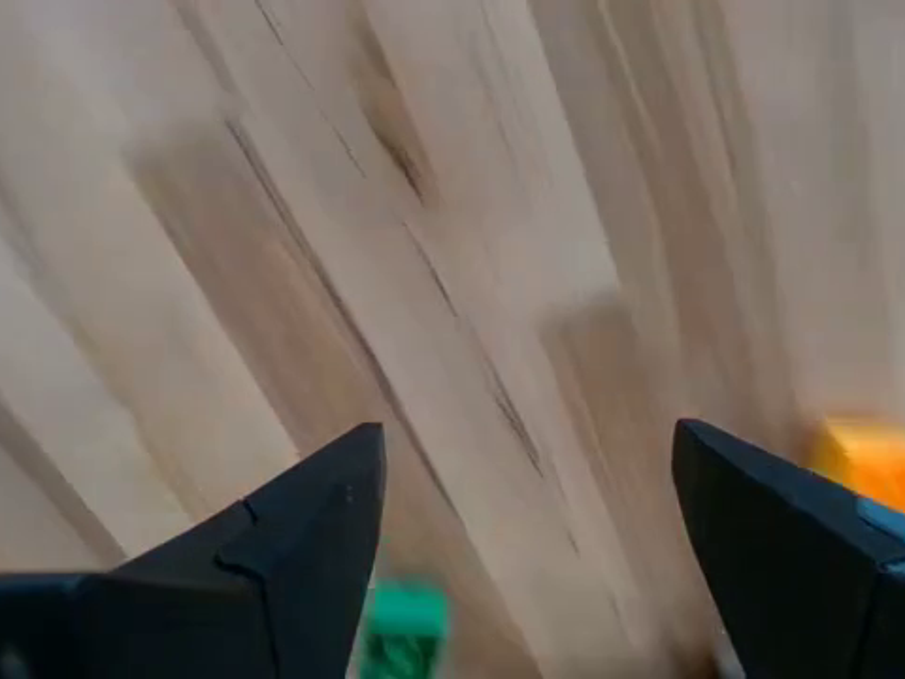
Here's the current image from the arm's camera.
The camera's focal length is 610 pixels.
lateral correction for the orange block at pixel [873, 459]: Right.
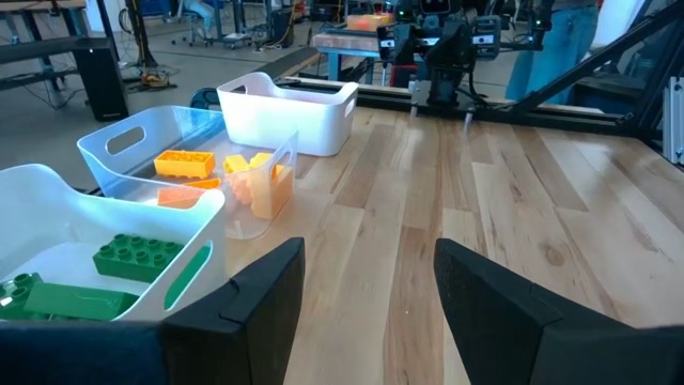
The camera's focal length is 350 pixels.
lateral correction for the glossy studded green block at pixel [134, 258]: Left.
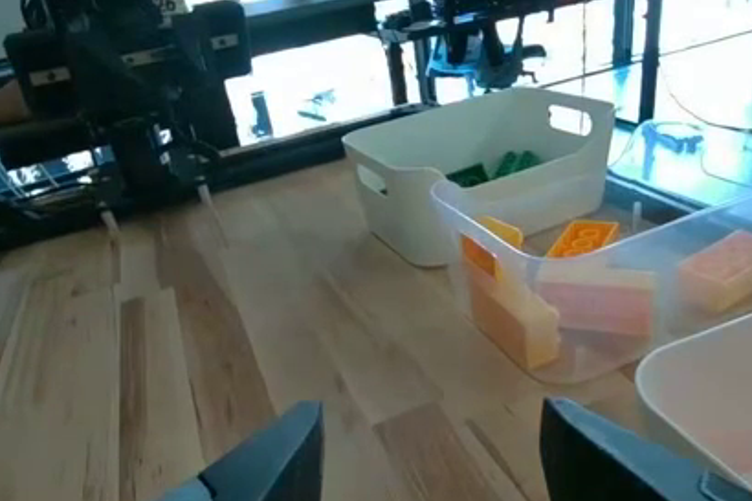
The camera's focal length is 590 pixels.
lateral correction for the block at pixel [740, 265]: Right.
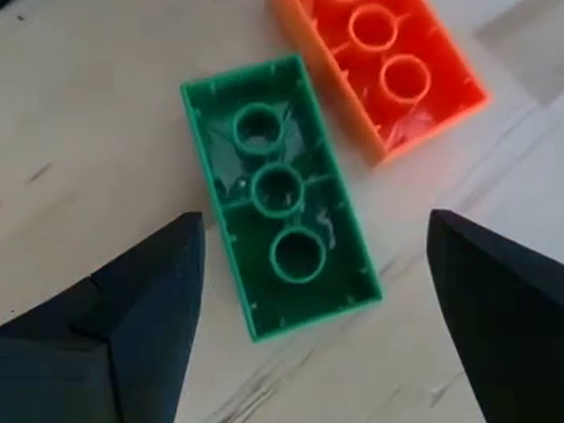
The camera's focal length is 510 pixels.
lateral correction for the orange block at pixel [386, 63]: Right.
